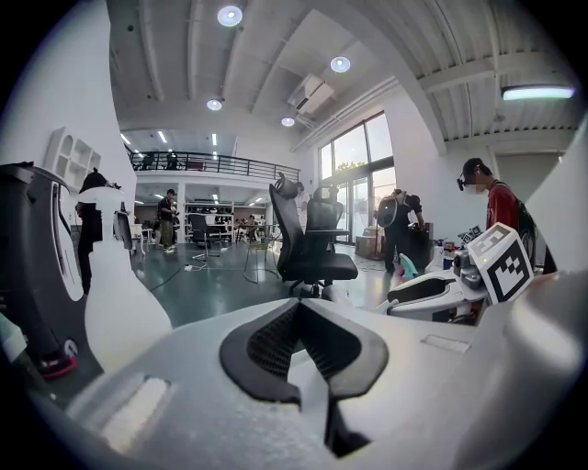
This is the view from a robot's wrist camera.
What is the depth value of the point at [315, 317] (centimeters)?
8.3 cm

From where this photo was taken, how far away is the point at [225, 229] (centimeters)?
504.6 cm

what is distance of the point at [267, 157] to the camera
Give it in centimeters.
534.0 cm

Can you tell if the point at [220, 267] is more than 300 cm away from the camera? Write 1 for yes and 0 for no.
0

